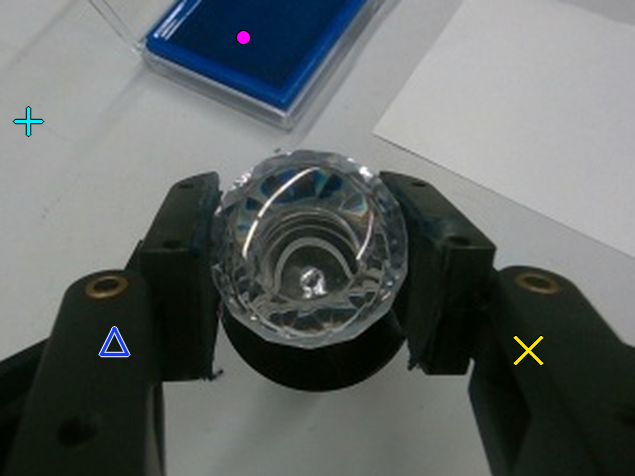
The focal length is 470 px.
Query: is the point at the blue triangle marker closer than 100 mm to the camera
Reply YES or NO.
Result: YES
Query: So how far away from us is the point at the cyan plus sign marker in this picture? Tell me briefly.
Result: 226 mm or so.
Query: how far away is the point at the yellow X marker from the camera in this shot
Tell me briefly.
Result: I'd estimate 68 mm.
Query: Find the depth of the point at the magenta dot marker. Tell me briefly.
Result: Estimated at 217 mm.
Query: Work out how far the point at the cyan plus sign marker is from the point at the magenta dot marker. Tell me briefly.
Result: 118 mm
